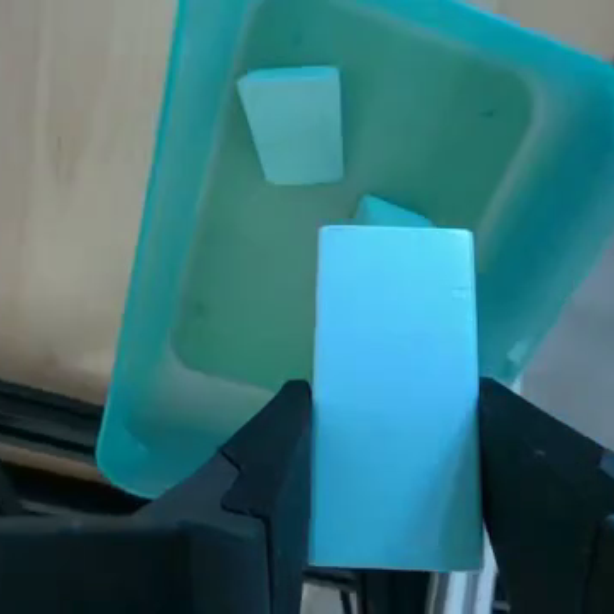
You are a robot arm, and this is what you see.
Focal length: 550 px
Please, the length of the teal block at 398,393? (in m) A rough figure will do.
0.06
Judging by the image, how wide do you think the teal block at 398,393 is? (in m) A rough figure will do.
0.03
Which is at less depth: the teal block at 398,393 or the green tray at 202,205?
teal block
